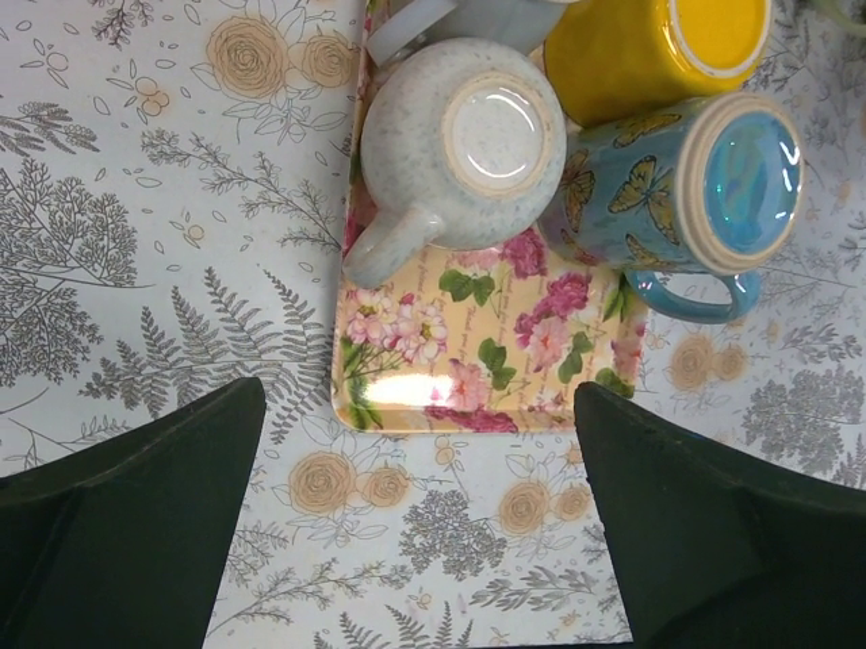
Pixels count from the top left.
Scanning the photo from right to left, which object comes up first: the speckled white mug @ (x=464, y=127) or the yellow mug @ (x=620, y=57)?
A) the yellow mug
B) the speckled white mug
A
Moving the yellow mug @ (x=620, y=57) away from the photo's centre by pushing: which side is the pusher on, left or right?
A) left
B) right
A
